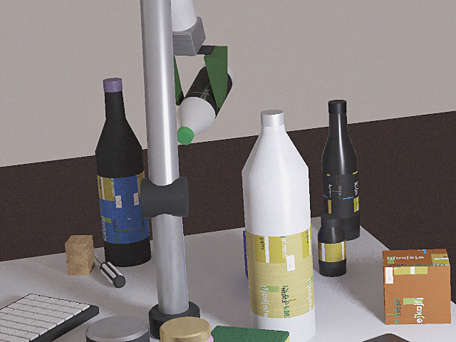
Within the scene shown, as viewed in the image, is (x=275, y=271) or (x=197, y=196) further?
(x=197, y=196)

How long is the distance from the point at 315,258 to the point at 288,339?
352 mm

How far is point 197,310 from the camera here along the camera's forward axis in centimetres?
166.2

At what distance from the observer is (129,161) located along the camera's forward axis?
190.2 centimetres

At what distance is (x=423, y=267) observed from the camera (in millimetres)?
1629

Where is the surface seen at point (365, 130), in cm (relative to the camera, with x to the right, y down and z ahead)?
(72.1, -21.2, 632.6)

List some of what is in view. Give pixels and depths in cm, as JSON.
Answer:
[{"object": "screwdriver", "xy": [111, 273], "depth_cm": 186.3}, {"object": "block", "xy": [80, 255], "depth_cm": 191.1}]

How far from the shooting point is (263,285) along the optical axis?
1.595 m

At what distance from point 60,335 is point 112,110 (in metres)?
0.393

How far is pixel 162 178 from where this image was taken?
1.603 m

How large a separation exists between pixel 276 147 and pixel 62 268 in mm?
552

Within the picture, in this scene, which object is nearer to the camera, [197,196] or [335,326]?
[335,326]

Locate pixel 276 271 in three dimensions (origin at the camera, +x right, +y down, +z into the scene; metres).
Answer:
(0.063, 0.133, 1.583)

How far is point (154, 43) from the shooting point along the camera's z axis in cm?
159.2

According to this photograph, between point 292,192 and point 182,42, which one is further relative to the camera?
point 182,42

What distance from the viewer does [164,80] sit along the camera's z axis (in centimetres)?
159.7

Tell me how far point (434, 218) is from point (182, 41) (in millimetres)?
3035

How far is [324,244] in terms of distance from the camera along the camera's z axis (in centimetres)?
183.5
